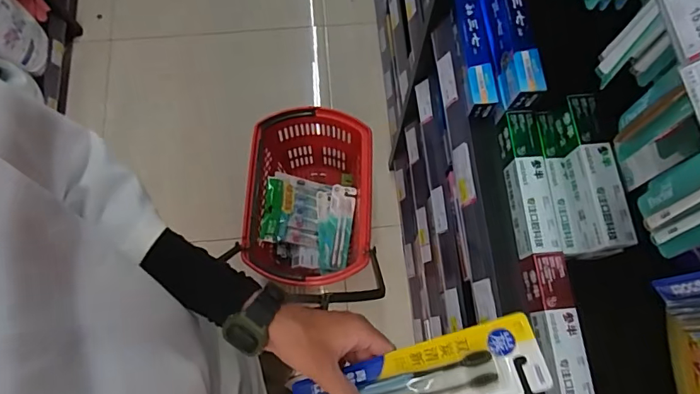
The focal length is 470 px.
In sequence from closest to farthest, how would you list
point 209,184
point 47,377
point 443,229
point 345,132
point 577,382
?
1. point 47,377
2. point 577,382
3. point 443,229
4. point 345,132
5. point 209,184

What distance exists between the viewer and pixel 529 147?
72.0 cm

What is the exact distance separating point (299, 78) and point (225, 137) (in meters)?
0.422

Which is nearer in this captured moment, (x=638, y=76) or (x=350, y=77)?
(x=638, y=76)

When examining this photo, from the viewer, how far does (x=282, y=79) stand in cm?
187.7

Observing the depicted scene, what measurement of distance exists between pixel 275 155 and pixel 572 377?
95.1 cm

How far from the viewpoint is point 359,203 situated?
126.2cm

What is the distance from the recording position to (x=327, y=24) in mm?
1752

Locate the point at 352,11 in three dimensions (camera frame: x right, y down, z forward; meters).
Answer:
(0.011, -0.719, 1.806)

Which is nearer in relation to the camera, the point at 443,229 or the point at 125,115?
the point at 443,229

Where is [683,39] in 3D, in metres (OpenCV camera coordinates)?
(0.213, -0.100, 0.298)

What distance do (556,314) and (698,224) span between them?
264 mm

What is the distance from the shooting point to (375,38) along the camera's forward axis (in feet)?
5.713

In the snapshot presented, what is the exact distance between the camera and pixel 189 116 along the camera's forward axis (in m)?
1.946

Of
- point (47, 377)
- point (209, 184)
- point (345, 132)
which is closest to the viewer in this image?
point (47, 377)

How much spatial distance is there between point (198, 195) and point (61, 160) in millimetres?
1776

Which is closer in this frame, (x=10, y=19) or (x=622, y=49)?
(x=622, y=49)

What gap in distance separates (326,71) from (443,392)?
5.270 feet

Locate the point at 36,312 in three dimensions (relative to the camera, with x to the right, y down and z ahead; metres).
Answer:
(-0.170, 0.063, 0.253)

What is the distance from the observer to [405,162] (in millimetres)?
1466

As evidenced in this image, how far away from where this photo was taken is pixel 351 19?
5.948 feet

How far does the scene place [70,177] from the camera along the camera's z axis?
15.64 inches

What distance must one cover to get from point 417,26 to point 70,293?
0.960 metres
